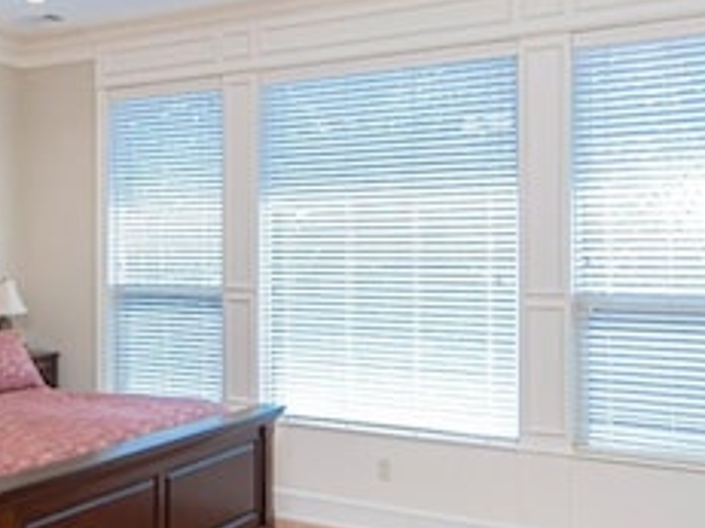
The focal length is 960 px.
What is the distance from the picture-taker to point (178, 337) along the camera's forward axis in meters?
5.62

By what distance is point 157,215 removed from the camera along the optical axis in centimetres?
566

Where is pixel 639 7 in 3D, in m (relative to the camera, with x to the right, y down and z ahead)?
(1.21, -1.13, 4.59)

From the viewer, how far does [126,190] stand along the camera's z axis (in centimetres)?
574

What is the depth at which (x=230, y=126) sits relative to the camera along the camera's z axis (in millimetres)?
5400

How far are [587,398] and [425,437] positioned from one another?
793mm

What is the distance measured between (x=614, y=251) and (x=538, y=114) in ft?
2.36

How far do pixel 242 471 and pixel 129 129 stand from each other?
235 centimetres

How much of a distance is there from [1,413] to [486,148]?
2641 millimetres

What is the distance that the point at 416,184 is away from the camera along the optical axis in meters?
5.06

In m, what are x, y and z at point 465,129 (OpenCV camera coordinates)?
(0.52, -0.67, 4.96)

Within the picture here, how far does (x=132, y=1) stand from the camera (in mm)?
5180

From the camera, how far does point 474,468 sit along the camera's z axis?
4928 millimetres

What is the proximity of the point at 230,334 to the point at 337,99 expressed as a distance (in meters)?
1.43

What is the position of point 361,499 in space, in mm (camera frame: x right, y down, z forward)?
(17, 1228, 5153)

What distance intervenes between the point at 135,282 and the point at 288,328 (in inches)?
41.6

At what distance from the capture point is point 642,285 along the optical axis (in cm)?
465

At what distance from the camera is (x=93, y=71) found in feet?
18.9
